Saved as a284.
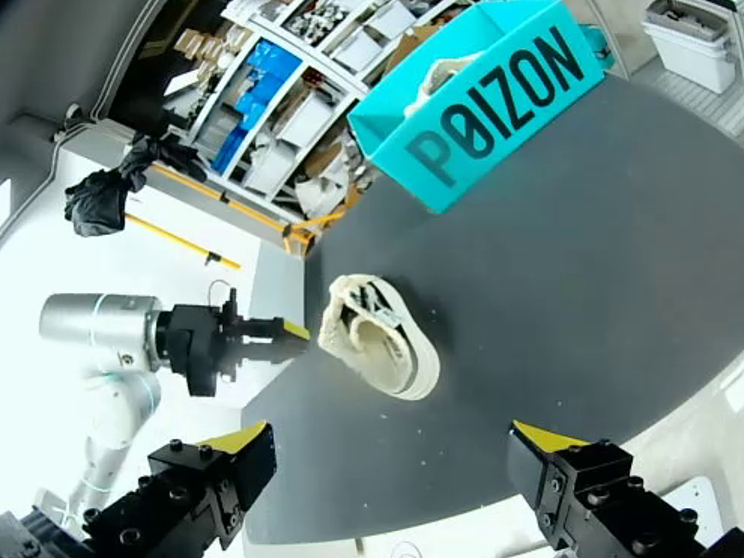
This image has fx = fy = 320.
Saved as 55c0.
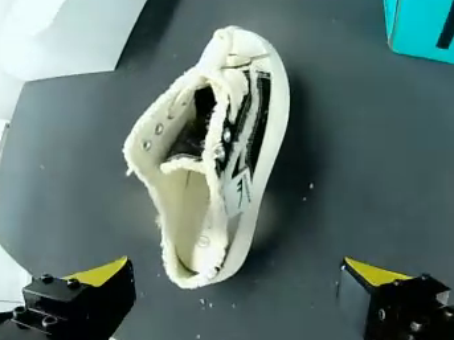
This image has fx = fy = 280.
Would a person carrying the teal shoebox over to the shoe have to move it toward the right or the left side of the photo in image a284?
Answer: Left
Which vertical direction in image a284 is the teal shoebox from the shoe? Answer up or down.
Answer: Up
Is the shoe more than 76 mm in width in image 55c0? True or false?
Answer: True
